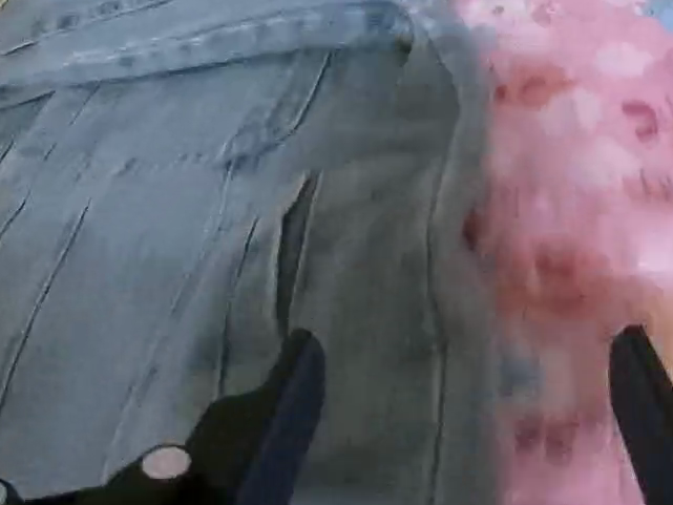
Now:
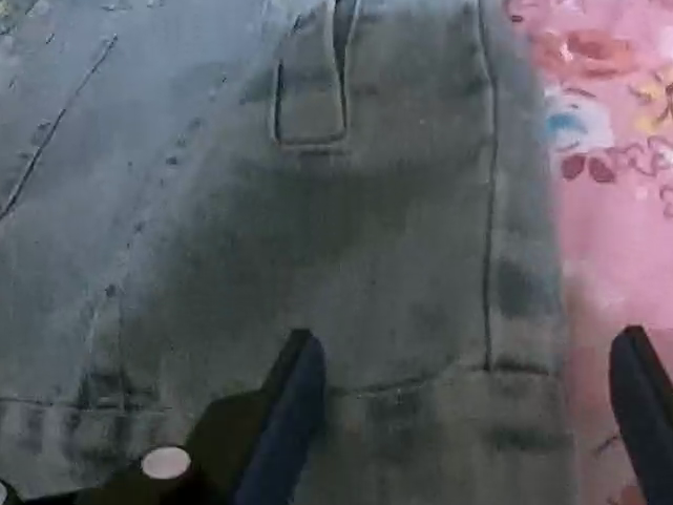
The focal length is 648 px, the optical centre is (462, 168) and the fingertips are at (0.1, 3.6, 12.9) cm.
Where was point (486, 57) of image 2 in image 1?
[441, 312]
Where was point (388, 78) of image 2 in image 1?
[341, 331]
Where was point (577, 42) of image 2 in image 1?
[547, 264]
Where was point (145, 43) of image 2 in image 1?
[111, 230]
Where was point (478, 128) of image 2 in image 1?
[423, 415]
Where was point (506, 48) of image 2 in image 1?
[467, 280]
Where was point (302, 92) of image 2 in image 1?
[248, 340]
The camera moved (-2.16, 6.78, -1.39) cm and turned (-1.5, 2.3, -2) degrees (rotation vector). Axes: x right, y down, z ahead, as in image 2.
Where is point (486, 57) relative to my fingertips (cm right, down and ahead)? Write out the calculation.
Same point in image 1: (441, 312)
Lens distortion: small
With the camera's turn undone = (441, 312) rotated by (1.5, -2.3, 2) degrees = (410, 293)
Parallax in y = 293 - 57 = 236 px
Pixels from centre = 293 - 168 = 125 px
Depth = (focal length * move down - pixels from centre * move ahead) / parallax = (648 * 6.78 - 125 * (-1.39)) / 236 = (4393.44 - (-173.75)) / 236 = 4567.19 / 236 = 19.4 cm
Right of the camera = (x - centre x) * depth / focal length = (486 - 462) * 19.4 / 648 = 0.7 cm
Down from the camera = (y - centre y) * depth / focal length = (57 - 168) * 19.4 / 648 = -3.3 cm
From the fingertips = (right, down, depth) - fingertips = (0.7, -3.3, 19.4) - (0.1, 3.6, 12.9) = (0.6, -6.9, 6.5) cm
Between the fingers? no
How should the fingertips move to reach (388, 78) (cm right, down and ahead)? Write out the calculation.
Same point in image 1: (341, 331)
Lens distortion: small
With the camera's turn undone = (341, 331) rotated by (1.5, -2.3, 2) degrees = (309, 310)
Parallax in y = 310 - 78 = 232 px
Pixels from centre = 310 - 168 = 142 px
Depth = (focal length * move down - pixels from centre * move ahead) / parallax = (648 * 6.78 - 142 * (-1.39)) / 232 = (4393.44 - (-197.38)) / 232 = 4590.82 / 232 = 19.8 cm
Right of the camera = (x - centre x) * depth / focal length = (388 - 462) * 19.8 / 648 = -2.3 cm
Down from the camera = (y - centre y) * depth / focal length = (78 - 168) * 19.8 / 648 = -2.8 cm
From the fingertips = (right, down, depth) - fingertips = (-2.3, -2.8, 19.8) - (0.1, 3.6, 12.9) = (-2.4, -6.4, 6.9) cm
Between the fingers? no
